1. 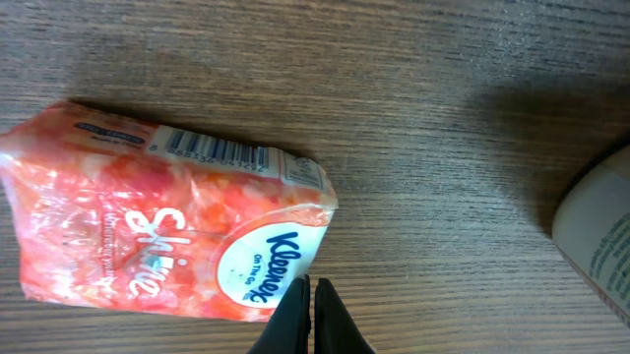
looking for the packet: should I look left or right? Left
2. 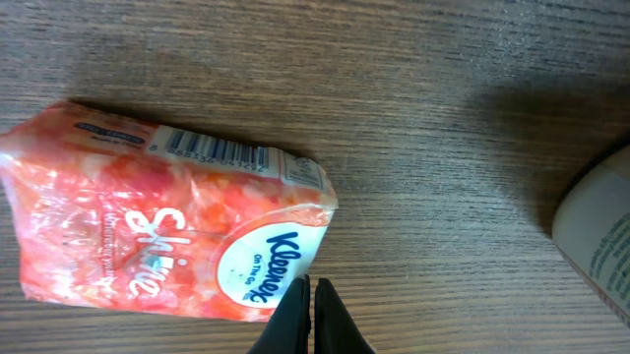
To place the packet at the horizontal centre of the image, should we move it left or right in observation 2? Right
